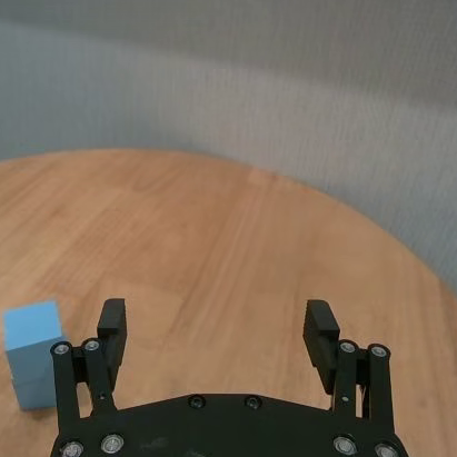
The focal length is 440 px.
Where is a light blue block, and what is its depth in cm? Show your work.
Pixel: (32, 327)
Endpoints: (33, 304), (36, 381)
Apparent size = sqrt((36 - 33)**2 + (381 - 304)**2) = 77 px
Actual size ~ 4.4 cm
Distance from the camera = focal length * actual size / apparent size = 440 * 4.4 / 77 = 25.1 cm
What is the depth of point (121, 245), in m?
0.406
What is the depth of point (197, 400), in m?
0.114
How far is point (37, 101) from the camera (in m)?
0.729
